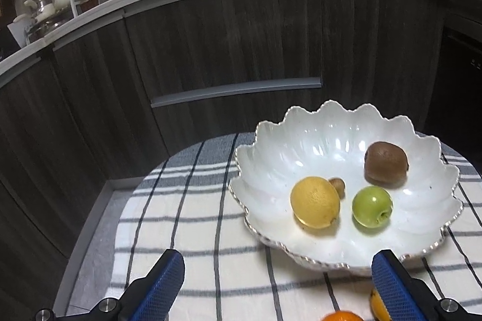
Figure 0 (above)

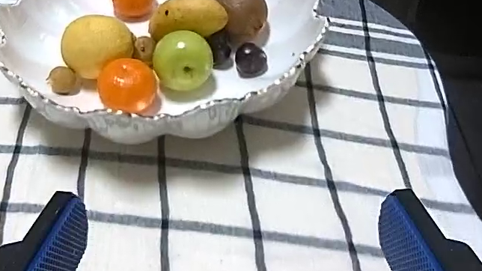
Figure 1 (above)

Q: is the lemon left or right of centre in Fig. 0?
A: Right.
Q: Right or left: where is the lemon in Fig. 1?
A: Left.
